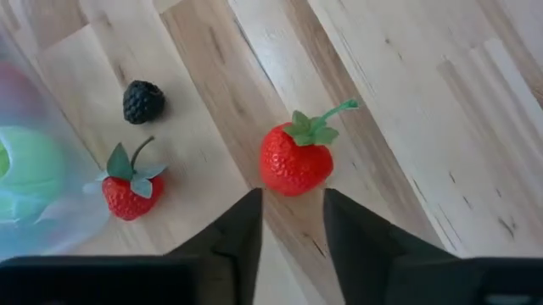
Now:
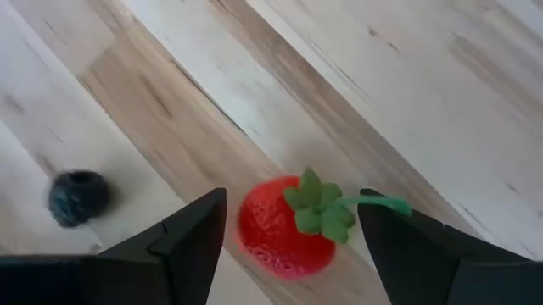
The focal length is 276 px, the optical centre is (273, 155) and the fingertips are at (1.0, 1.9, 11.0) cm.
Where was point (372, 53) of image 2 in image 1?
[384, 58]
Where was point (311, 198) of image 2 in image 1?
[303, 128]
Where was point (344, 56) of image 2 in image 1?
[363, 53]
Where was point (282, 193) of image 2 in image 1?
[283, 129]
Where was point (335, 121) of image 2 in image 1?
[343, 98]
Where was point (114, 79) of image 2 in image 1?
[188, 23]
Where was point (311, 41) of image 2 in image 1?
[343, 37]
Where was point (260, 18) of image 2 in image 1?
[309, 7]
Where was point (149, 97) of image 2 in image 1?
[211, 44]
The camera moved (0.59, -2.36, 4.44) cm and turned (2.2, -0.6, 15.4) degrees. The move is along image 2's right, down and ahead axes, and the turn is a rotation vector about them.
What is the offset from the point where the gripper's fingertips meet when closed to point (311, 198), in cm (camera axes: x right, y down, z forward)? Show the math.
In image 1: (303, 128)
Lens distortion: small
Corrected for the turn = (303, 128) rotated by (-2.2, 0.6, -15.4) degrees = (299, 131)
Shift in y = 131 - 198 = -67 px
Pixels from centre = 131 - 155 = -24 px
Depth = (focal length * move down - pixels from centre * move ahead) / shift = (276 * (-2.36) - (-24) * 4.44) / (-67) = (-651.36 - (-106.56)) / (-67) = -544.8 / (-67) = 8.1 cm
Right of the camera = (x - centre x) * depth / focal length = (311 - 273) * 8.1 / 276 = 1.1 cm
Down from the camera = (y - centre y) * depth / focal length = (198 - 155) * 8.1 / 276 = 1.3 cm
From the fingertips = (right, down, depth) - fingertips = (1.1, 1.3, 8.1) - (1.0, 1.9, 11.0) = (0.1, -0.6, -2.9) cm
If I closed now, would that point be between the fingertips? maybe
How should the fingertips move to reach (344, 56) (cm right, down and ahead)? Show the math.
In image 1: (363, 53)
Lens distortion: small
Corrected for the turn = (363, 53) rotated by (-2.2, 0.6, -15.4) degrees = (336, 44)
Shift in y = 44 - 56 = -12 px
Pixels from centre = 44 - 155 = -111 px
Depth = (focal length * move down - pixels from centre * move ahead) / shift = (276 * (-2.36) - (-111) * 4.44) / (-12) = (-651.36 - (-492.84)) / (-12) = -158.52 / (-12) = 13.2 cm
Right of the camera = (x - centre x) * depth / focal length = (344 - 273) * 13.2 / 276 = 3.4 cm
Down from the camera = (y - centre y) * depth / focal length = (56 - 155) * 13.2 / 276 = -4.7 cm
From the fingertips = (right, down, depth) - fingertips = (3.4, -4.7, 13.2) - (1.0, 1.9, 11.0) = (2.4, -6.6, 2.2) cm
If I closed now, would that point be between the fingertips? no
